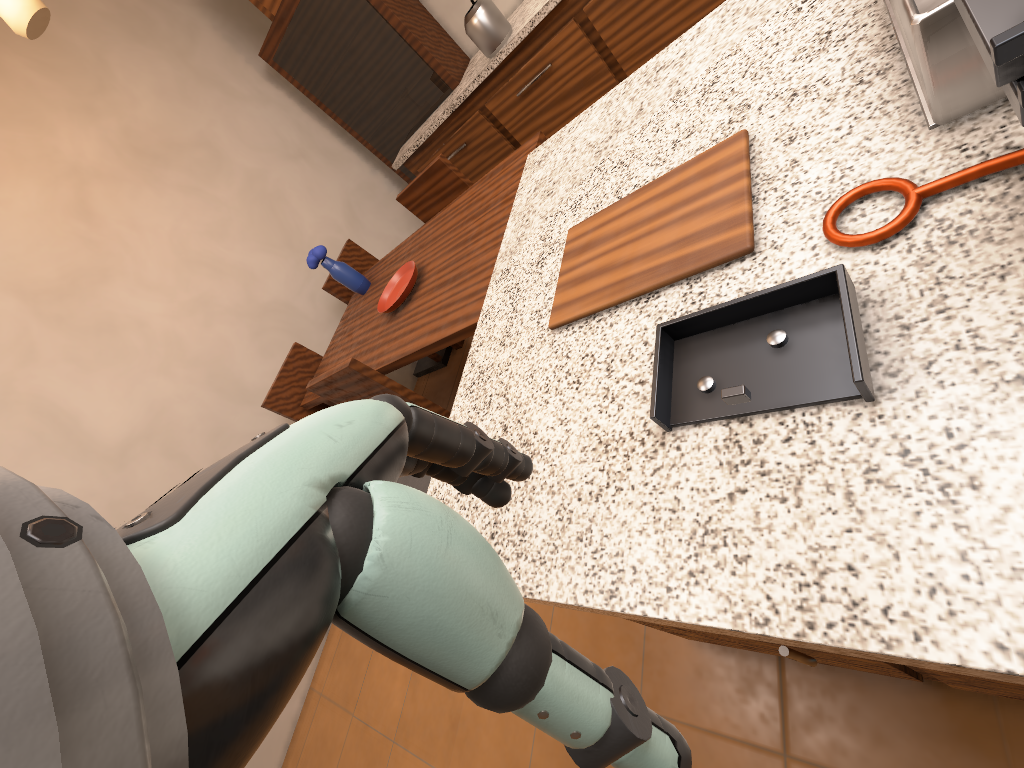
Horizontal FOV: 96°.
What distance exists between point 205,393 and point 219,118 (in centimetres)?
176.1

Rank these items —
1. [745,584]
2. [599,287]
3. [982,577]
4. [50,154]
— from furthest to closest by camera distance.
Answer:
[50,154] > [599,287] > [745,584] > [982,577]

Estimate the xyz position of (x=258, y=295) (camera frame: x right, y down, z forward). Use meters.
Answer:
(-1.555, -0.543, 2.832)

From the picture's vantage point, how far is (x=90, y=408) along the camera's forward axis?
2.191 m

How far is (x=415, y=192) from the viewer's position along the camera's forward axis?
238.1 centimetres

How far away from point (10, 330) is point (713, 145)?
288.5 centimetres

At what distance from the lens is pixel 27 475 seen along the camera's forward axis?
6.575 feet

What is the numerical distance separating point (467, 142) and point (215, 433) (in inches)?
91.39

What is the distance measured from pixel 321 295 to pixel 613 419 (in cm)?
292.5

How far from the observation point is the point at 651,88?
1025mm

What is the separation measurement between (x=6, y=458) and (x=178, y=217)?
4.736 ft

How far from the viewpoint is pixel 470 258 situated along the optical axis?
1743 mm

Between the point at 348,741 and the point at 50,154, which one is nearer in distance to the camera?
the point at 348,741

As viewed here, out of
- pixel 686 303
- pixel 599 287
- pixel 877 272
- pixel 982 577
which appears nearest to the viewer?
pixel 982 577

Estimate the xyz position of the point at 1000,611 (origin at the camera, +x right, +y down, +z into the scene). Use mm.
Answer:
(333, 155, 315)

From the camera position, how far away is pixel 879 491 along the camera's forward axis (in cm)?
39.3

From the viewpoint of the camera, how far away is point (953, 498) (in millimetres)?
358

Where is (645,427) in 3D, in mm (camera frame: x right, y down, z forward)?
(173, 56, 599)

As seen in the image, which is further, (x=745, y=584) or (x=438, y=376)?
(x=438, y=376)

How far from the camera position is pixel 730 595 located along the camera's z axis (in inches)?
17.20

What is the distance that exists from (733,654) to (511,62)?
2.895 metres

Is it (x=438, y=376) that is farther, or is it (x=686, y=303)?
(x=438, y=376)

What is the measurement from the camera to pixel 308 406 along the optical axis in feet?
8.102
